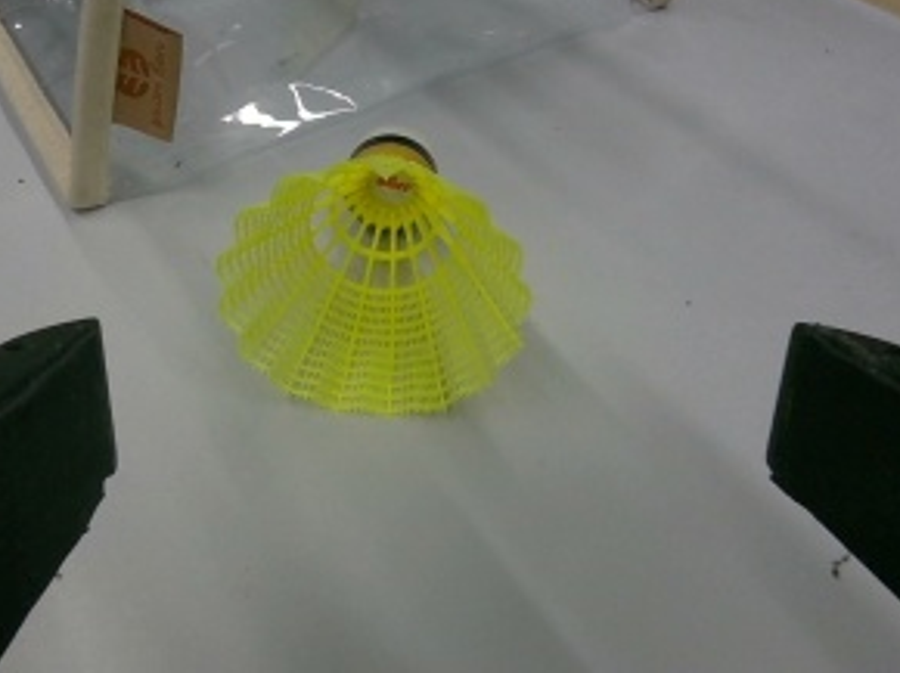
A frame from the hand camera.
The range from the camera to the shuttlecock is 177 mm.
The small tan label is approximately 17 mm in width.
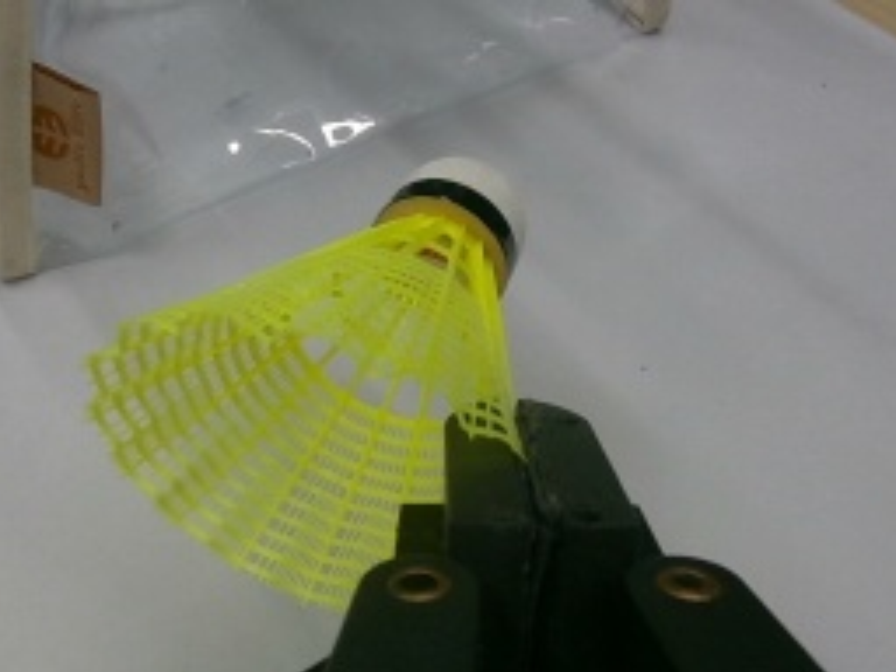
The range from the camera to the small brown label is 187 mm.
